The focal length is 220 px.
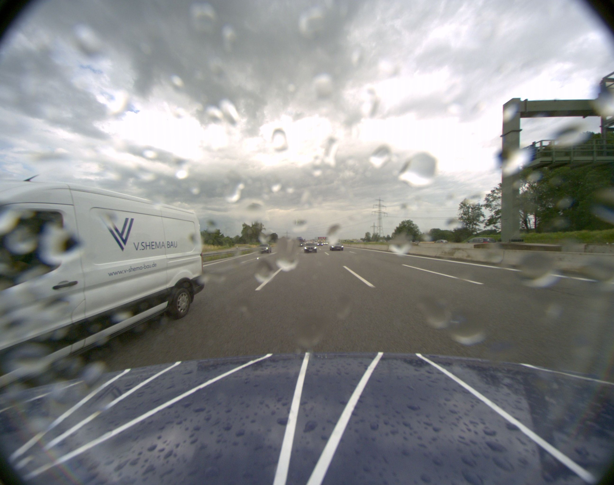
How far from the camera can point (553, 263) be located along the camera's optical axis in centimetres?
928

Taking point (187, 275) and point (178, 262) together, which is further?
point (187, 275)

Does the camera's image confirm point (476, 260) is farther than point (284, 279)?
Yes

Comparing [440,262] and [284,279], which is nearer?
[284,279]

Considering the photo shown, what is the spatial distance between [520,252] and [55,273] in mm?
17841

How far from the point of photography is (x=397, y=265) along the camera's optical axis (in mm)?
13502

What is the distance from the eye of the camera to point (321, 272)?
452 inches

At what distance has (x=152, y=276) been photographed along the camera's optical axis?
12.3 ft

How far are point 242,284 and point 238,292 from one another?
1.43 metres

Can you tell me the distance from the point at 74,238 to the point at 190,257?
2506 millimetres

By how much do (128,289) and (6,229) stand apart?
4.85ft

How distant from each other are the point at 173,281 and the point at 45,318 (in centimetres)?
210

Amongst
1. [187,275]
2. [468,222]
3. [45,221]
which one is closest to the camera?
[45,221]

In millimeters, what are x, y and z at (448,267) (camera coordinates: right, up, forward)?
(7720, -1247, 11859)

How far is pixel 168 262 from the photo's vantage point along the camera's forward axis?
4213 millimetres

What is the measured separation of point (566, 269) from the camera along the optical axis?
8.75 m

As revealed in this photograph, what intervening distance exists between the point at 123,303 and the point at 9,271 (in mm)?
1117

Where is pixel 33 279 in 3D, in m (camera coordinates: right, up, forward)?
(-3.00, -0.38, 2.36)

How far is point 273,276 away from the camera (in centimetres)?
1069

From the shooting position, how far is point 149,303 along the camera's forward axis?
3652 mm

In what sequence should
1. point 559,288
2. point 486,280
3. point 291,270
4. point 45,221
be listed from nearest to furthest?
point 45,221, point 559,288, point 486,280, point 291,270

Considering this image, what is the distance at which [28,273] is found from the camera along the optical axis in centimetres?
232

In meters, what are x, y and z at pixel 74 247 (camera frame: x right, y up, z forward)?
(-2.78, -0.03, 2.56)
